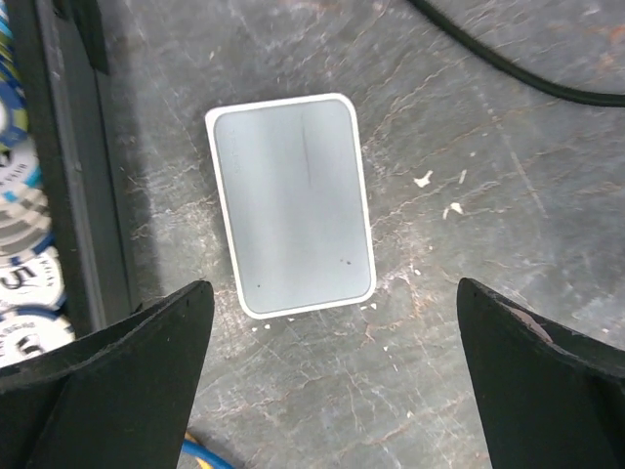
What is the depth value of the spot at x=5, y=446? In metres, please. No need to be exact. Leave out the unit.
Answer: 0.06
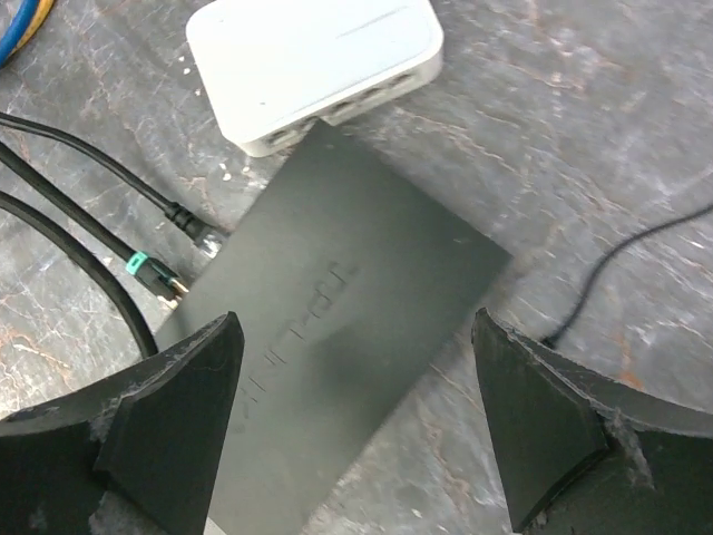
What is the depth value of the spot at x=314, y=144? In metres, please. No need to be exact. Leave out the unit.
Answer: 0.20
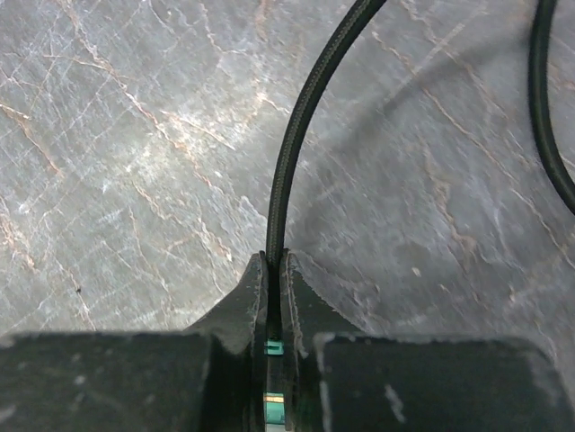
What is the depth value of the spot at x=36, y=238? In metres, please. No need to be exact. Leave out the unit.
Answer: 0.18
